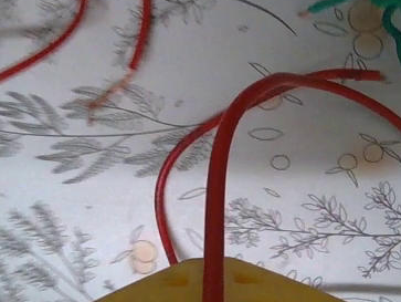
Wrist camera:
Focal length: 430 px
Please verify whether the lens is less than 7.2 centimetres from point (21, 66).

No.

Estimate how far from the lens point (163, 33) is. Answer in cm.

14.8 centimetres.

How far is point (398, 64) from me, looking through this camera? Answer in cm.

14.0 centimetres.

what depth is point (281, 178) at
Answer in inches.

6.0 inches.

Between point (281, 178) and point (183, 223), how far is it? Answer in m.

0.039 metres.

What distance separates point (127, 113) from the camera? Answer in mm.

155 millimetres.

